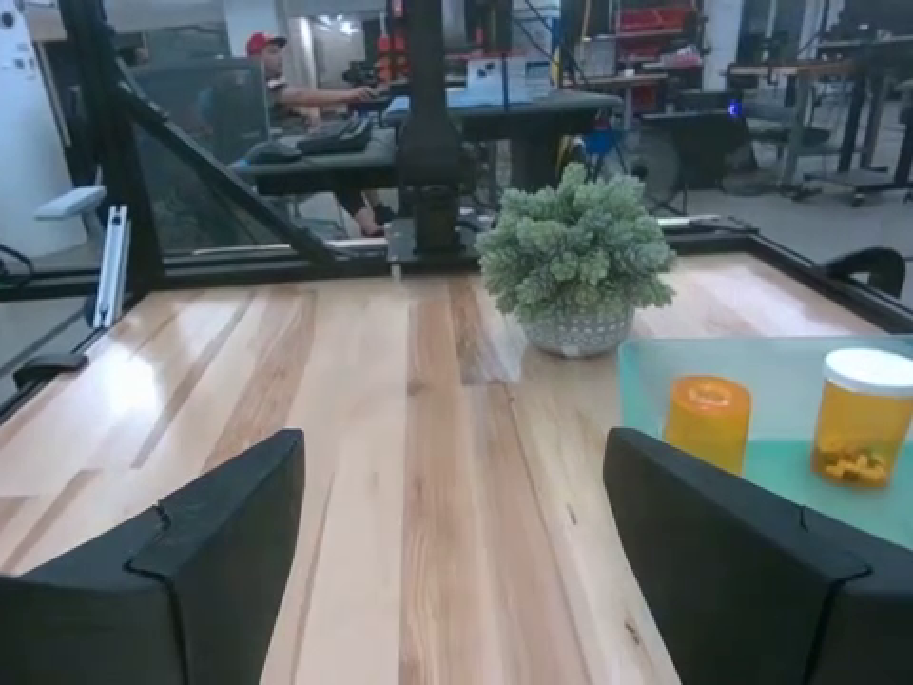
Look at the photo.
I need the distance from the fingertips to the pill bottle seen at 875,381. I need it in metres. Format: JSON
Answer:
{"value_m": 0.318}
